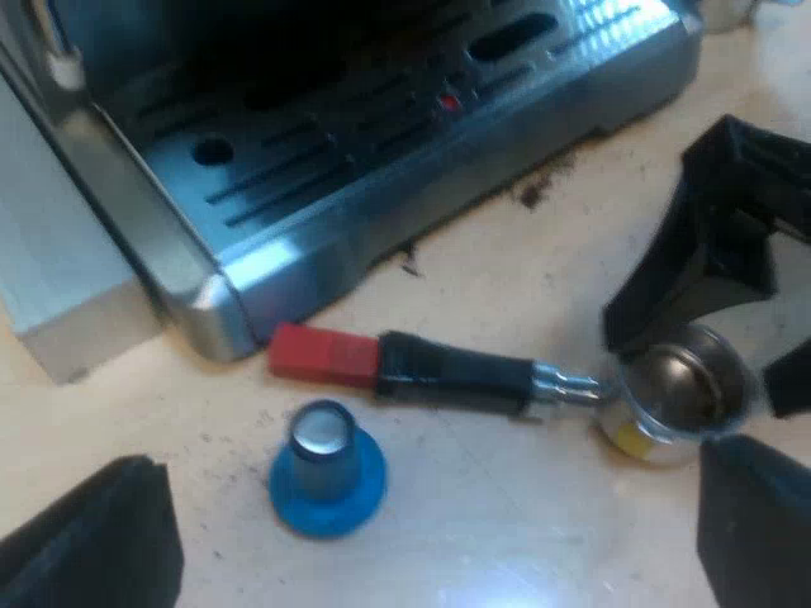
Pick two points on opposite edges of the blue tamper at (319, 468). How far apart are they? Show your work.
Actual size ~ 4.9 cm
Opposite edges: (279, 450), (382, 497)
Size in the image = sqrt((382 - 279)**2 + (497 - 450)**2) = 113 px
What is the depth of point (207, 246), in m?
0.325
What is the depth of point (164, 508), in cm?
11.6
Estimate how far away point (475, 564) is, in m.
0.324
